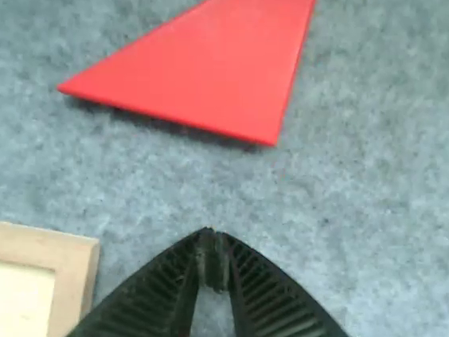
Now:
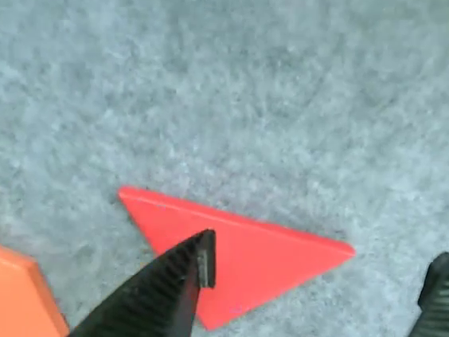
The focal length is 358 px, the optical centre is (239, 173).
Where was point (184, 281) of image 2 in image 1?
on the gripper
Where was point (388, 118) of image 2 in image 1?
out of view
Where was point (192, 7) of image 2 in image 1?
[349, 231]
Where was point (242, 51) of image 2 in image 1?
[411, 264]
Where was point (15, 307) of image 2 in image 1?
out of view
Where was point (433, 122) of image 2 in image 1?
out of view
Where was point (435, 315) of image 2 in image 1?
on the gripper
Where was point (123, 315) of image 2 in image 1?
on the gripper
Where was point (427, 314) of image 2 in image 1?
on the gripper
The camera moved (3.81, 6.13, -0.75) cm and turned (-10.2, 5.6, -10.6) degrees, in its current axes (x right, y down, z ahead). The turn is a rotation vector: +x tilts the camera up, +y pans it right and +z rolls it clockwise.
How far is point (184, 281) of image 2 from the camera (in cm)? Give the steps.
Same point in image 1: it moves with the camera, so can't triangulate
Depth by eye: about 9.8 cm
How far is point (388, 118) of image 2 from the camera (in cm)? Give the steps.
Same point in image 1: out of view, so can't triangulate
Depth by eye: about 14.2 cm
